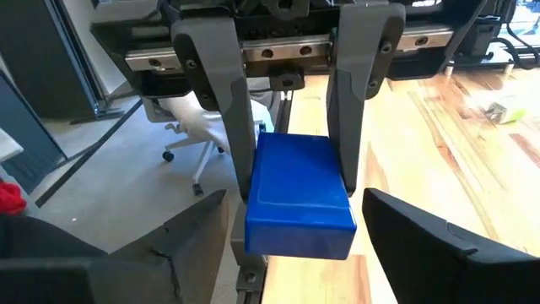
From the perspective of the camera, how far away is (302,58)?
0.497 feet

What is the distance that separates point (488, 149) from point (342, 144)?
1.181 ft

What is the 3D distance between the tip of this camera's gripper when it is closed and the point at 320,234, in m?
0.025

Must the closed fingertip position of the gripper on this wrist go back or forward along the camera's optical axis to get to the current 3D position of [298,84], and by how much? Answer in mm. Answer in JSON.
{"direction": "forward", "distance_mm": 58}

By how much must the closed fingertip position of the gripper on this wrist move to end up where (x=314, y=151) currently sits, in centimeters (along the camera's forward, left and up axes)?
(0.7, -0.6, 1.9)

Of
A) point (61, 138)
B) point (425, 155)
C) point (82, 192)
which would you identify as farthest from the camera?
point (61, 138)

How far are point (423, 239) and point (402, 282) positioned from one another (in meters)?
0.019

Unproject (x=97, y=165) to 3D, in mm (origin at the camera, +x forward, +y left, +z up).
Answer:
(1770, 1160, -83)

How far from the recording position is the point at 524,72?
20.46 inches

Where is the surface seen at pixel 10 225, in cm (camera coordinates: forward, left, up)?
(63.6, 62.2, -17.1)

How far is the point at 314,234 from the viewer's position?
86 mm

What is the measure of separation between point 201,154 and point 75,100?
134.9cm

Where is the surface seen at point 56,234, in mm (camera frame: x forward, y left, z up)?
(650, 527, -197)

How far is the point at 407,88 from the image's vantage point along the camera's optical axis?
514 mm

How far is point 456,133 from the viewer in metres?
0.395

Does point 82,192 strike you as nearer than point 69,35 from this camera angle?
Yes

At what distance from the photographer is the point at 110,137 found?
79.67 inches

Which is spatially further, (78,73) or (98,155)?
(78,73)

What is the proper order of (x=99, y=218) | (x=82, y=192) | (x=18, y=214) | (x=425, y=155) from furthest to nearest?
1. (x=82, y=192)
2. (x=99, y=218)
3. (x=18, y=214)
4. (x=425, y=155)

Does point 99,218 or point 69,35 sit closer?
point 99,218

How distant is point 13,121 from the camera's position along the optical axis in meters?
1.529

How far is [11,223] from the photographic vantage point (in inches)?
25.37

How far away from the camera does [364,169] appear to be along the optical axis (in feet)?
1.168

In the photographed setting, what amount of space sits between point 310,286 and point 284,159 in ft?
0.595

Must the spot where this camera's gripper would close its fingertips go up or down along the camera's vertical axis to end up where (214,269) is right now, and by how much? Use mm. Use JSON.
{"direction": "down", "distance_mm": 19}

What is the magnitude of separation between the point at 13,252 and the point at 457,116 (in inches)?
35.43

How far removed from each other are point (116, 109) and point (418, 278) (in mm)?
2748
